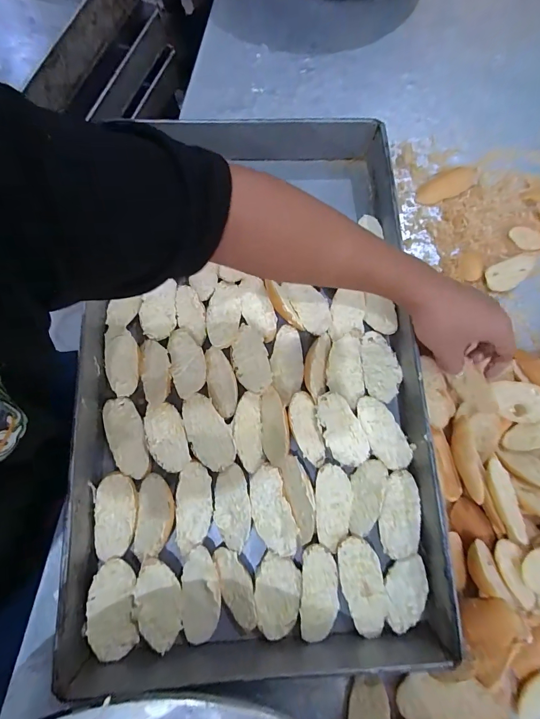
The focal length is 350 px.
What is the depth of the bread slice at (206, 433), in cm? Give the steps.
Edges: (192, 396), (225, 469)
Real size ≈ 9.1 cm
Size in pixels = √((225 - 192)² + (469 - 396)²) = 80 px
Distance from the camera = focal length × real size / size in pixels = 350 × 9.1 / 80 = 39.8 cm
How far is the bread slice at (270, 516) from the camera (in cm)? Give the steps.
Edges: (262, 465), (292, 558)
Real size ≈ 10.6 cm
Size in pixels = √((292 - 262)² + (558 - 465)²) = 98 px
Distance from the camera = focal length × real size / size in pixels = 350 × 10.6 / 98 = 37.9 cm
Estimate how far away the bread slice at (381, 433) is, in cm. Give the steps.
Edges: (365, 396), (400, 470)
Real size ≈ 9.4 cm
Size in pixels = √((400 - 365)² + (470 - 396)²) = 82 px
Distance from the camera = focal length × real size / size in pixels = 350 × 9.4 / 82 = 40.1 cm
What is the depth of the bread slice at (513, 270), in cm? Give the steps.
Edges: (486, 283), (536, 262)
Real size ≈ 7.2 cm
Size in pixels = √((536 - 486)² + (283 - 262)²) = 54 px
Distance from the camera = focal length × real size / size in pixels = 350 × 7.2 / 54 = 46.7 cm
